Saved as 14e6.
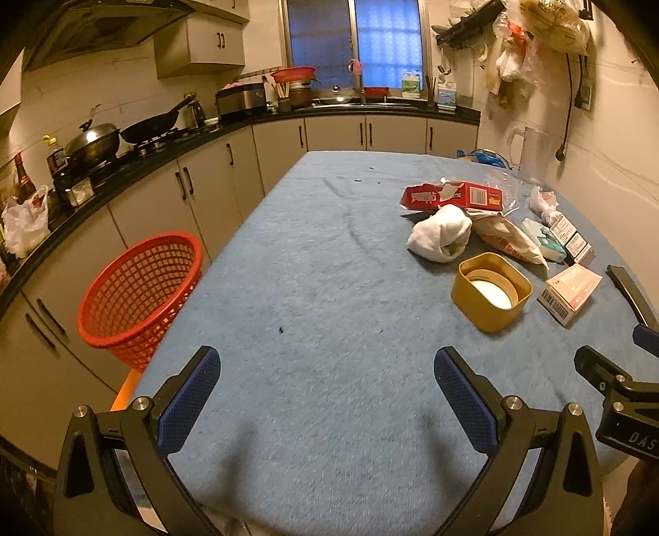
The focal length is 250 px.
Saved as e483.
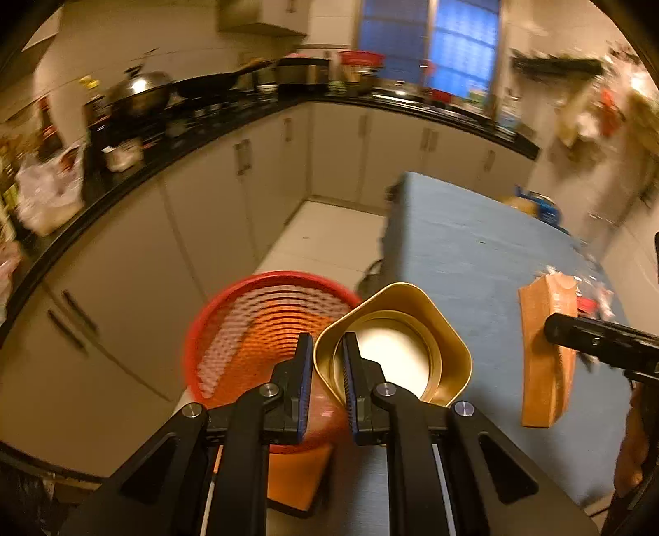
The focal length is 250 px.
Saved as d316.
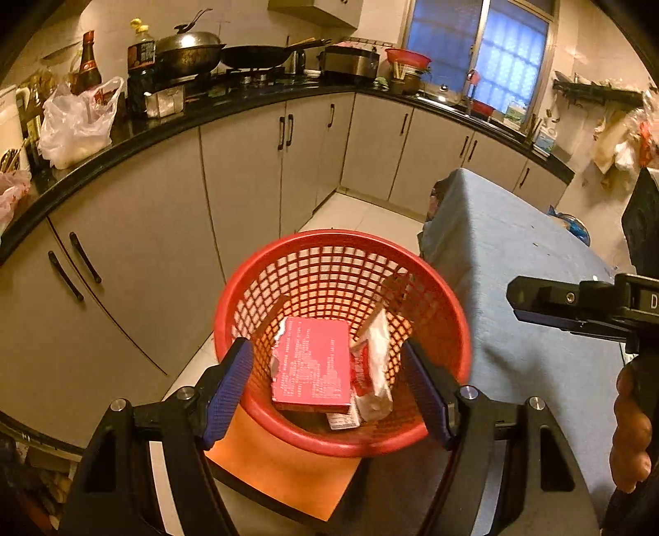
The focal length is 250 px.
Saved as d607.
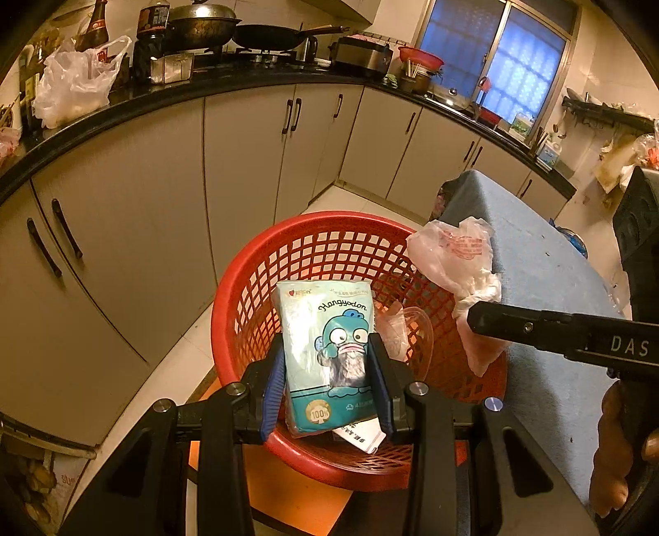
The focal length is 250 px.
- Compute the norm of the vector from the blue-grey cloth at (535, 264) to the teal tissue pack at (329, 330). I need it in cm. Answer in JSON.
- {"value_cm": 34.5}
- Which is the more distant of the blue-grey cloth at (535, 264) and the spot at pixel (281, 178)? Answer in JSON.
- {"value": "spot at pixel (281, 178)"}
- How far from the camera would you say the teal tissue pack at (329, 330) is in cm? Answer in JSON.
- {"value_cm": 11.4}
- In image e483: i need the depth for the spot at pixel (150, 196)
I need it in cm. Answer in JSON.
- {"value_cm": 49.4}
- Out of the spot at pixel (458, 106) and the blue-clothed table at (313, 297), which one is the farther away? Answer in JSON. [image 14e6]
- {"value": "spot at pixel (458, 106)"}
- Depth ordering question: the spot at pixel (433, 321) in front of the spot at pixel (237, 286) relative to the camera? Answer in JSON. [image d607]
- {"value": false}
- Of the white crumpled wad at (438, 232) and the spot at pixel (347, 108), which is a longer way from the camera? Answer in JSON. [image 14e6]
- {"value": "spot at pixel (347, 108)"}
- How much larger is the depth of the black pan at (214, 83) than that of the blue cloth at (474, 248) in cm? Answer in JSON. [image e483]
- {"value_cm": 32.3}
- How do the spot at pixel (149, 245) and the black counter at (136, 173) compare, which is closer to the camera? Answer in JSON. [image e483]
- {"value": "black counter at (136, 173)"}
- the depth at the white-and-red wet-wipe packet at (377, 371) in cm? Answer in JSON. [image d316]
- {"value_cm": 24.3}
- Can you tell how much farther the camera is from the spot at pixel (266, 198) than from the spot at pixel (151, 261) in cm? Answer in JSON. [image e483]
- {"value_cm": 60.0}
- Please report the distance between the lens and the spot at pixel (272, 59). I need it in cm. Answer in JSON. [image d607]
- {"value_cm": 63.3}
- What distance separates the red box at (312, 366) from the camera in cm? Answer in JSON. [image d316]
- {"value_cm": 23.7}
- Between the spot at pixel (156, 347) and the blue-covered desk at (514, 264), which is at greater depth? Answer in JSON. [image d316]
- {"value": "spot at pixel (156, 347)"}
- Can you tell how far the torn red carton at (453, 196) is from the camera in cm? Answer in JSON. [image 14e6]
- {"value_cm": 22.7}
